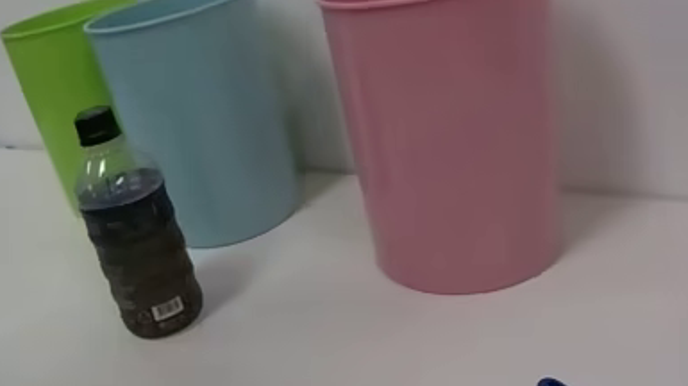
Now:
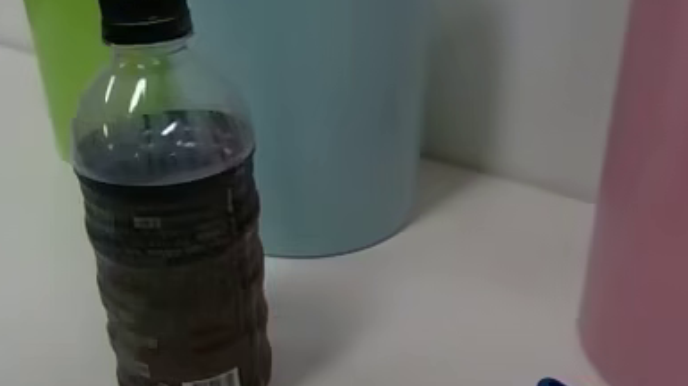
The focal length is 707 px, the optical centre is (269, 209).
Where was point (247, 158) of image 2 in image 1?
[160, 186]
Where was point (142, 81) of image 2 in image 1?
[102, 161]
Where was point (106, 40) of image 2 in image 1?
[82, 145]
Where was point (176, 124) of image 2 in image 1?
[122, 178]
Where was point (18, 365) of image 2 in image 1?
[68, 327]
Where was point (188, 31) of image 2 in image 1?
[120, 133]
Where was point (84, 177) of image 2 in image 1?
[83, 210]
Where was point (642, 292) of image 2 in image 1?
[374, 219]
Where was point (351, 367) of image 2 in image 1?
[247, 293]
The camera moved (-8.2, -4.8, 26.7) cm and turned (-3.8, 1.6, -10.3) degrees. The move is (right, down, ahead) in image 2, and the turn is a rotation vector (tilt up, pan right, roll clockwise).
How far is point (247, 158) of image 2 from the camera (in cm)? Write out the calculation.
In image 1: (160, 186)
Lens distortion: small
Without the rotation = (160, 186) rotated by (3.8, -1.6, 10.3) degrees = (149, 118)
Disparity in x = 149 − 247 = -98 px
Pixels from centre = 149 − 269 = -120 px
Depth = (focal length × move right − pixels from centre × move ahead) ÷ disparity = (707 × (-8.2) − (-120) × 26.7) ÷ (-98) = (-5797.4 − (-3204)) ÷ (-98) = -2593.4 ÷ (-98) = 26.5 cm
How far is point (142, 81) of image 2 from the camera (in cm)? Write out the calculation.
In image 1: (102, 161)
Lens distortion: small
Without the rotation = (102, 161) rotated by (3.8, -1.6, 10.3) degrees = (95, 82)
Disparity in x = 95 − 142 = -47 px
Pixels from centre = 95 − 269 = -174 px
Depth = (focal length × move right − pixels from centre × move ahead) ÷ disparity = (707 × (-8.2) − (-174) × 26.7) ÷ (-47) = (-5797.4 − (-4645.8)) ÷ (-47) = -1151.6 ÷ (-47) = 24.5 cm
